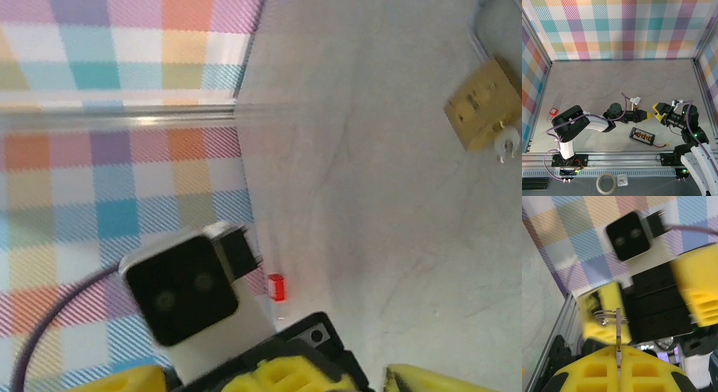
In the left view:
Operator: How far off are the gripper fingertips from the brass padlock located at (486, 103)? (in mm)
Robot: 237
